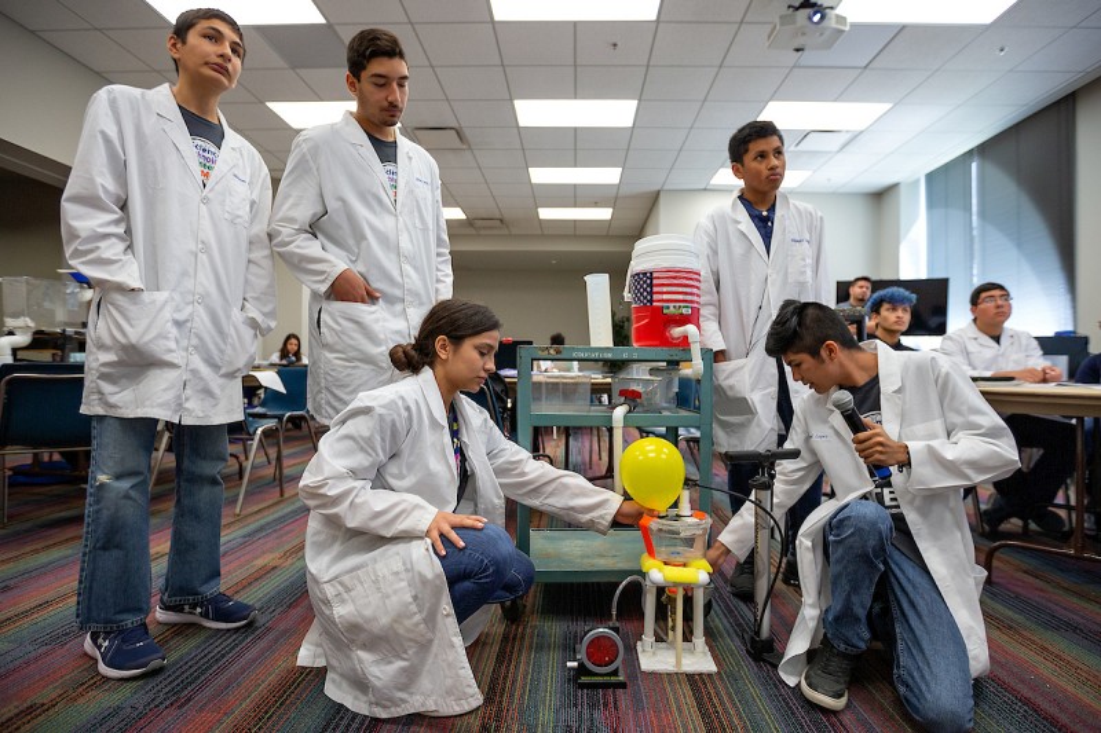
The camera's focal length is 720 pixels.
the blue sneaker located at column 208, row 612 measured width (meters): 0.09
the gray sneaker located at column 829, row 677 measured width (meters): 0.12
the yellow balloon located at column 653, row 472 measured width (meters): 0.16
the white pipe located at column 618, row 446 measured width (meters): 0.03
